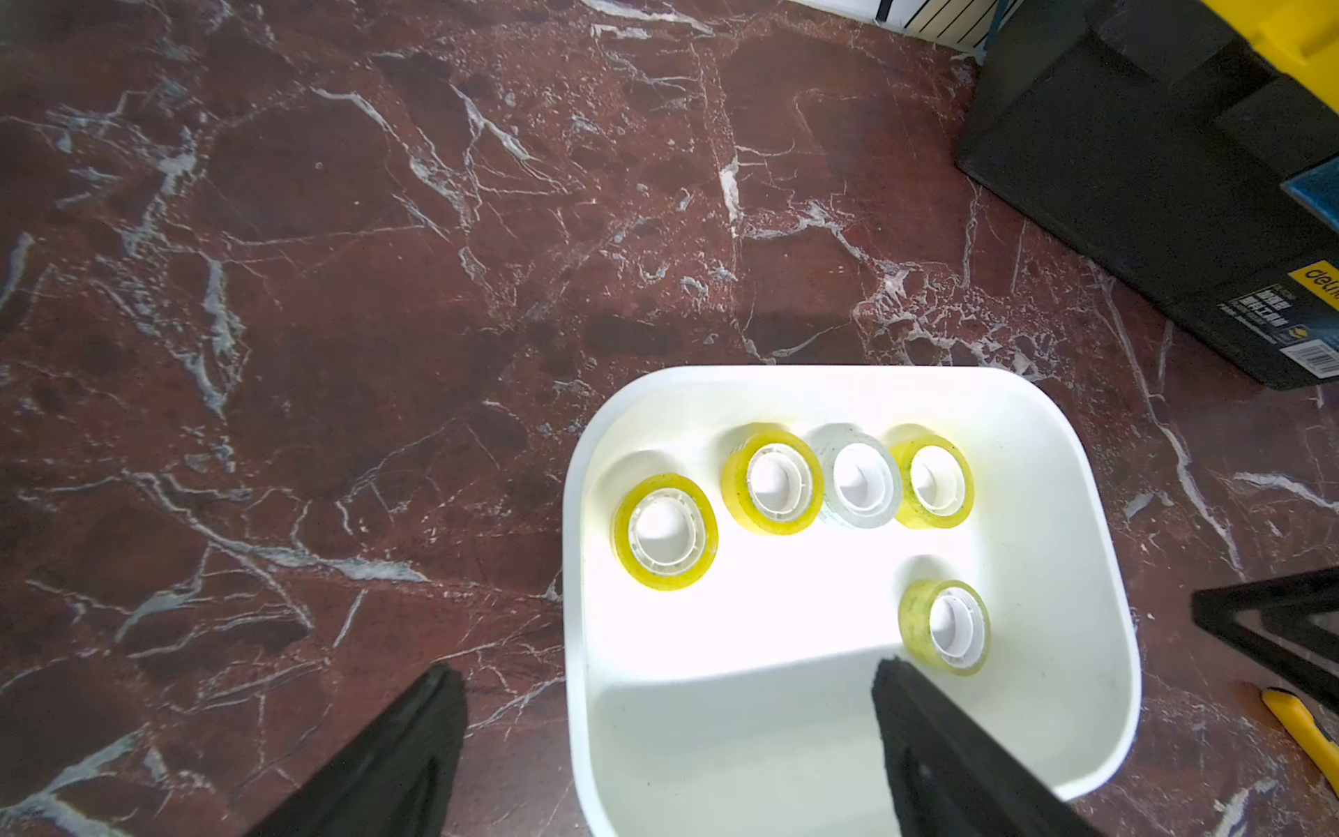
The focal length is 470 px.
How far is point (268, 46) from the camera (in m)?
0.236
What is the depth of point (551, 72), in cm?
27.5
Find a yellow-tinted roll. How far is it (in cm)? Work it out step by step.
Location: (778, 451)
Opposite edges: (722, 481), (823, 481)
Span in the image = 823 - 722 = 101 px
Real span ≈ 5.2 cm
Depth = focal length * real span / span in the image = 470 * 5.2 / 101 = 24.2 cm
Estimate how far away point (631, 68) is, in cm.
29.1
